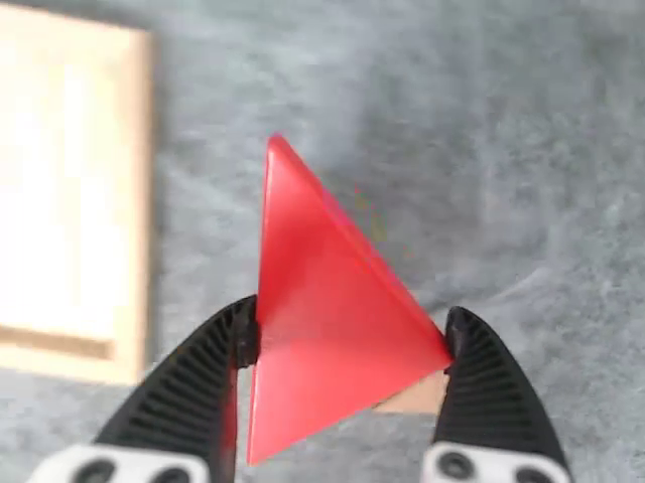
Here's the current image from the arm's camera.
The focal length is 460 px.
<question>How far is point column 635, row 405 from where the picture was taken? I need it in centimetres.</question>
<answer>17.7cm</answer>
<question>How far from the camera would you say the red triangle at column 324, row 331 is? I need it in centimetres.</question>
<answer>11.5cm</answer>
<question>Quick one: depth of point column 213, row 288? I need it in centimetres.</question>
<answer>16.4cm</answer>
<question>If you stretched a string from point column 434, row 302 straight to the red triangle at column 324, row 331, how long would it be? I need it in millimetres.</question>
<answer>62mm</answer>
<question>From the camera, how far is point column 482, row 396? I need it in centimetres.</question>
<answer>8.9cm</answer>
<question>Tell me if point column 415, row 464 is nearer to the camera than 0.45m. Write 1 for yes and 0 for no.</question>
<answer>1</answer>
